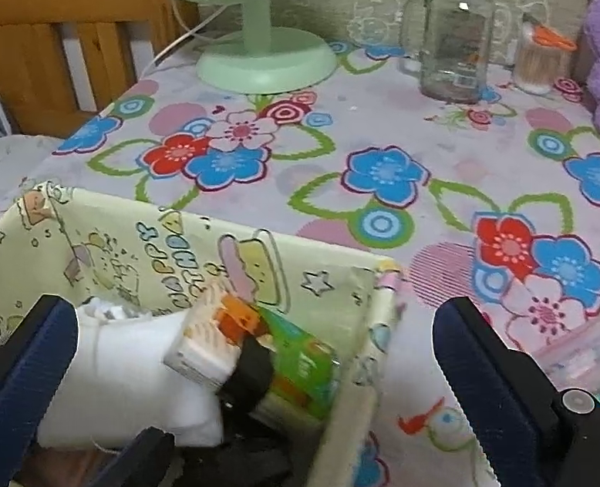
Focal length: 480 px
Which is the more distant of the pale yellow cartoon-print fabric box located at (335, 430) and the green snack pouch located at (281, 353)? Looks like the green snack pouch.
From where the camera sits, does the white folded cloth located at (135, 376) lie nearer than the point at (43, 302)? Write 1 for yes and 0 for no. 0
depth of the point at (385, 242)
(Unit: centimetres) Approximately 34.1 cm.
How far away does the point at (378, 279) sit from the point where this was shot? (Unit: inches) 7.6 in from the camera.
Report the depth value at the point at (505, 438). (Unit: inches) Depth: 3.2 in.
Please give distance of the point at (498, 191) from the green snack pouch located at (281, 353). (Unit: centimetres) That's roughly 26.3 cm.
